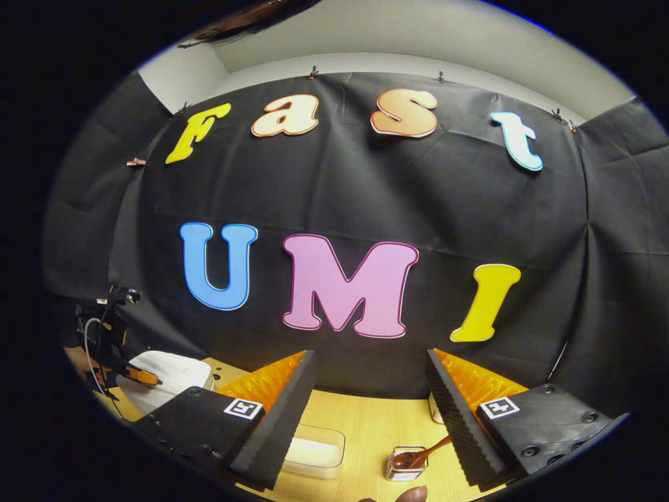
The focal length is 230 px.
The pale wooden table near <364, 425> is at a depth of 47.8 cm.
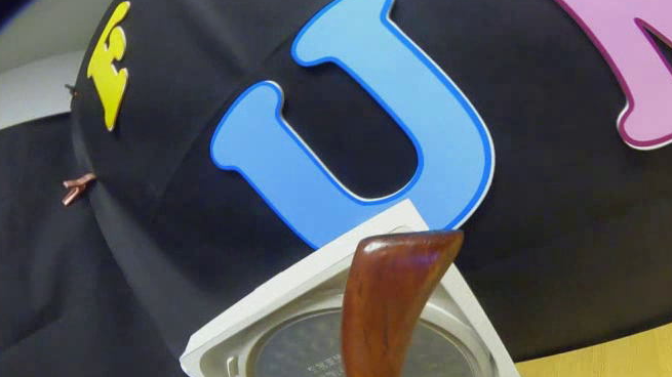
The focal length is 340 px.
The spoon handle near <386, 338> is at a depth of 8.1 cm.
